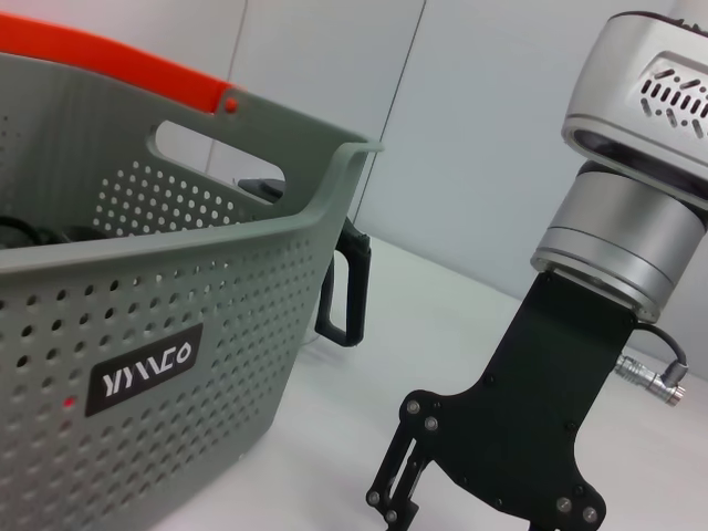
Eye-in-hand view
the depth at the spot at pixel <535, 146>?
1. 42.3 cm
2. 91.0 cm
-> 2
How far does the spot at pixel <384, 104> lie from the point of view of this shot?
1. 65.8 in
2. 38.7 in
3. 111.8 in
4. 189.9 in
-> 2
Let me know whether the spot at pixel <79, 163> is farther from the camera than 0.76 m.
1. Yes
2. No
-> 2
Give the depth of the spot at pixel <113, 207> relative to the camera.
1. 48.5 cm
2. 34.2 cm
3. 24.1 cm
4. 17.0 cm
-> 1
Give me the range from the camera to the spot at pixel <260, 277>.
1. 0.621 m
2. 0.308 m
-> 2
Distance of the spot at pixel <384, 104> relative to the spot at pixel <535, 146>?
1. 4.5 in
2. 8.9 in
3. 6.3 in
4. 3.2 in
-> 2
